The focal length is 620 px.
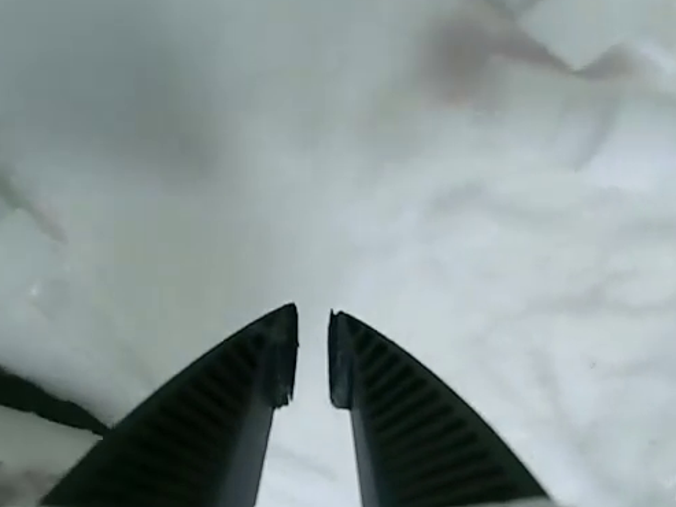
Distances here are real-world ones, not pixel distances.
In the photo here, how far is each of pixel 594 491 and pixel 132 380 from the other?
147 millimetres

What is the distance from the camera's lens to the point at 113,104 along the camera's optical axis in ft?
0.506

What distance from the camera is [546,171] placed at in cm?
15.7

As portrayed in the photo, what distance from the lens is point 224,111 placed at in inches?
6.02

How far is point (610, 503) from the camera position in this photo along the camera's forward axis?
196mm

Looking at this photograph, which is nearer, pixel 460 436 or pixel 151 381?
pixel 460 436

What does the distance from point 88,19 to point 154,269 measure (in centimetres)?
6.3

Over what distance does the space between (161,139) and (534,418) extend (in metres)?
0.136

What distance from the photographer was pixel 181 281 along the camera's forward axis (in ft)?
0.558

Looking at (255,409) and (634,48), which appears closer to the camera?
(255,409)

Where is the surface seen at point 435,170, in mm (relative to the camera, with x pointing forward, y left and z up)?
(157, -25, 21)

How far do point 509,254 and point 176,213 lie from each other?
0.293 ft

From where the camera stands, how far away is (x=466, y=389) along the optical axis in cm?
18.7

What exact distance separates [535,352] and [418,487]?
102 millimetres

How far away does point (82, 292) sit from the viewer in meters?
0.171

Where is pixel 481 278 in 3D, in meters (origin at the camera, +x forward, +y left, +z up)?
(0.169, -0.040, -0.007)

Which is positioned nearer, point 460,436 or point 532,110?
point 460,436

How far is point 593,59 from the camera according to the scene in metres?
0.147

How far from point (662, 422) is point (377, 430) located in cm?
12.6

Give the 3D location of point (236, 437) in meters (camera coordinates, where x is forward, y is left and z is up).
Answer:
(0.097, 0.016, -0.029)

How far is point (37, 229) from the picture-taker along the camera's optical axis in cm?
16.5
